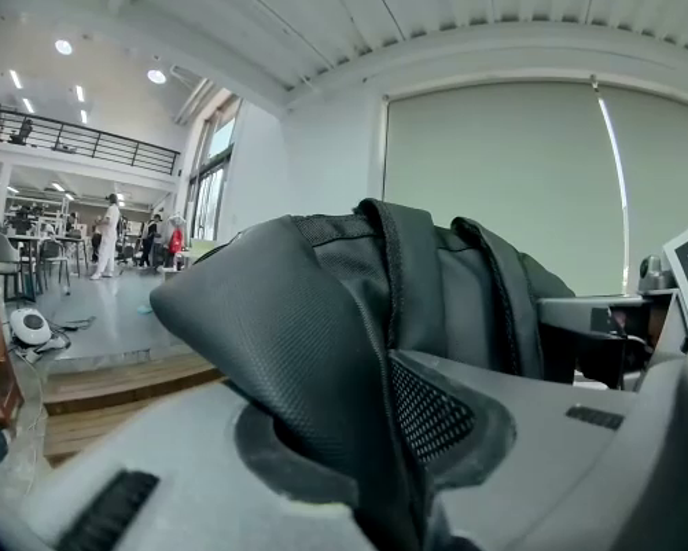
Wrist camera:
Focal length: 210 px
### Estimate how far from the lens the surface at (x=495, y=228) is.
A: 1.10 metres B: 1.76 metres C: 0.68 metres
A

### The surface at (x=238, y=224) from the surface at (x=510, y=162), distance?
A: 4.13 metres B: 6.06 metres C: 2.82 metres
C

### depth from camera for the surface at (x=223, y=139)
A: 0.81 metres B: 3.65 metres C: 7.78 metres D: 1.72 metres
B

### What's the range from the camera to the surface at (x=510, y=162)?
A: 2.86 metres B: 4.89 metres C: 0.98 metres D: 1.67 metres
C

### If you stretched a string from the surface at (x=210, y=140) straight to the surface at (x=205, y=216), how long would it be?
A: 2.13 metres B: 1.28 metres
A

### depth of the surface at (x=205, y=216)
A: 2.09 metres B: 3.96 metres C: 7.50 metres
B

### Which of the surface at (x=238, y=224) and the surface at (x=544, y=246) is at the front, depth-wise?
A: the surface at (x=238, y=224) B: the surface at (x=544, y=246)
B

